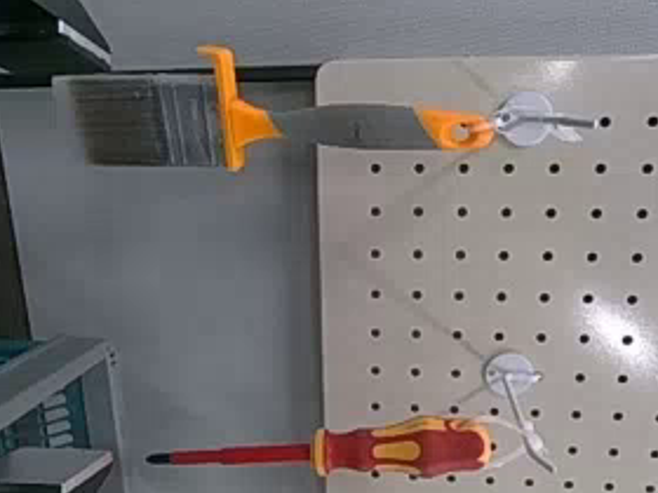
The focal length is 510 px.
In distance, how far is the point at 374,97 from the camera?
331 millimetres

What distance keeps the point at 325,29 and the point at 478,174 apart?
0.487 ft

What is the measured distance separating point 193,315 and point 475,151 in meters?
0.251

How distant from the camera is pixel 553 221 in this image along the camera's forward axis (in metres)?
0.327

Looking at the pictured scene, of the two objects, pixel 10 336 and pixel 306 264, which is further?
pixel 10 336

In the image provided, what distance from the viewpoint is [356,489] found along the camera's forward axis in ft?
1.279

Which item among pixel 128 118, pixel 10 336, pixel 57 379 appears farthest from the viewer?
pixel 10 336

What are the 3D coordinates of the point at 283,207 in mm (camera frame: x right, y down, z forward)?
(-33, -29, 385)

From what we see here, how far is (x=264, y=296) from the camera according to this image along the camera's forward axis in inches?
15.82

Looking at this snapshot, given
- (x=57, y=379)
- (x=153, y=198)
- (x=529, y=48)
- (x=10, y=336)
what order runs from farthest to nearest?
1. (x=10, y=336)
2. (x=153, y=198)
3. (x=529, y=48)
4. (x=57, y=379)

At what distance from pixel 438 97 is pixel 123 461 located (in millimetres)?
299

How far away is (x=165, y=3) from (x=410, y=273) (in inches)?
10.32

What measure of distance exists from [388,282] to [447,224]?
0.057 m

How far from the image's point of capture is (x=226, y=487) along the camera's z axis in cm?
44.3

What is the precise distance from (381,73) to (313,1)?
0.083m

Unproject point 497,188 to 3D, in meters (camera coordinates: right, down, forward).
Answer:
(0.110, -0.038, 0.329)

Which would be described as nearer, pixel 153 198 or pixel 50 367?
pixel 50 367

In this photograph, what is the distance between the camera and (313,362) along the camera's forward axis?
405 mm

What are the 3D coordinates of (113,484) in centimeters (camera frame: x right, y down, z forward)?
(-13.1, 14.6, 31.2)

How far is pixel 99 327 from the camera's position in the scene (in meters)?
0.434

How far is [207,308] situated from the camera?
1.352 feet

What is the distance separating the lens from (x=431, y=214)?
340 mm
